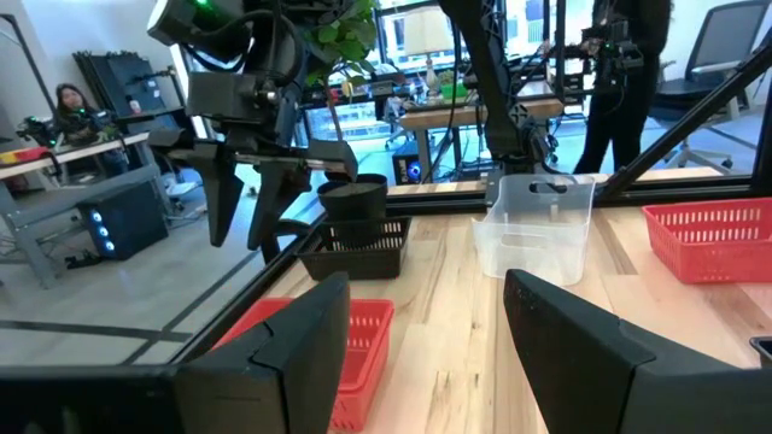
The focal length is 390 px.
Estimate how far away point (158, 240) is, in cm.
327.9
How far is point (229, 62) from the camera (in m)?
0.346
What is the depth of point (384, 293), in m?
0.518
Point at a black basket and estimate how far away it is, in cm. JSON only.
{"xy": [331, 253], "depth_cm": 52.9}
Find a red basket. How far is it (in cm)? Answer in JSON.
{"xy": [697, 245], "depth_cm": 41.7}
